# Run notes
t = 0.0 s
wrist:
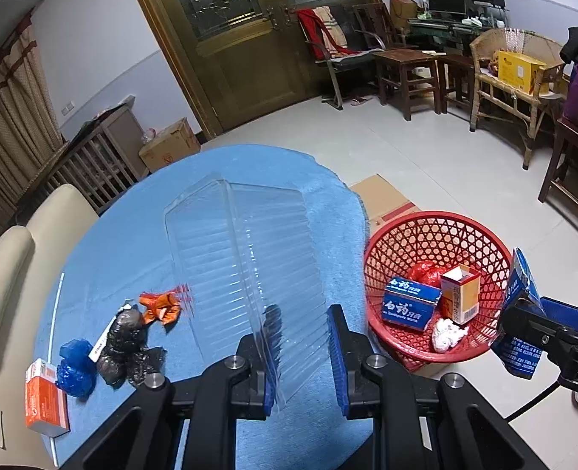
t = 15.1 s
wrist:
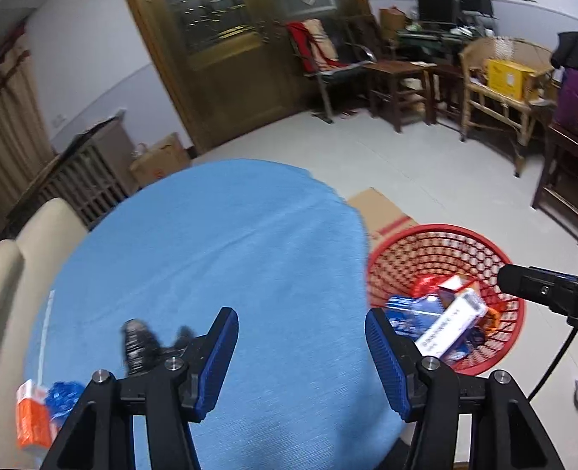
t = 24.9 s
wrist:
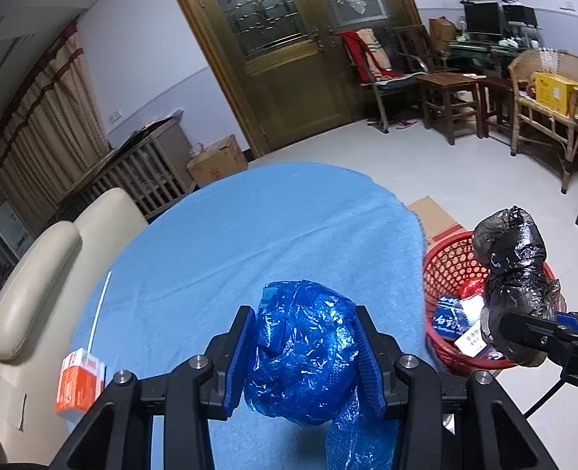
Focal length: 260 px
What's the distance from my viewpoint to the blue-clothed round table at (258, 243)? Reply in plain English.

Approximately 475 millimeters.

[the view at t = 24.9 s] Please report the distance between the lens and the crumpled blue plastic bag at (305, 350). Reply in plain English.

Maybe 96 millimeters.

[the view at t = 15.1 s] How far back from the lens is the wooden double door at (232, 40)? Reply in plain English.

It's about 1939 millimeters away.

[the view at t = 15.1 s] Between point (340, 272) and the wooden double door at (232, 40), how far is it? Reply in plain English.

Straight line: 2589 millimeters.

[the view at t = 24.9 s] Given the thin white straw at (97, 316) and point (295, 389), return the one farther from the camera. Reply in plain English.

Probably the thin white straw at (97, 316).

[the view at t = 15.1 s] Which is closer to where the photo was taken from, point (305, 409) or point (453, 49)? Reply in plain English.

That's point (305, 409).

